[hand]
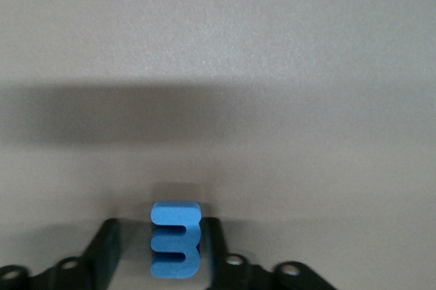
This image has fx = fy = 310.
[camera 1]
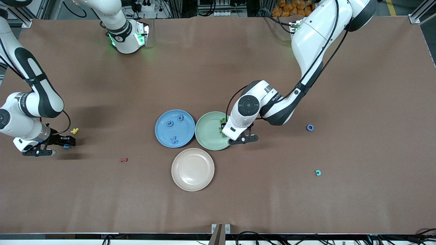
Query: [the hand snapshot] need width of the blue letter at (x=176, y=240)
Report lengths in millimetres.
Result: 22
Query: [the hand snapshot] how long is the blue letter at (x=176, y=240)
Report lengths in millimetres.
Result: 37
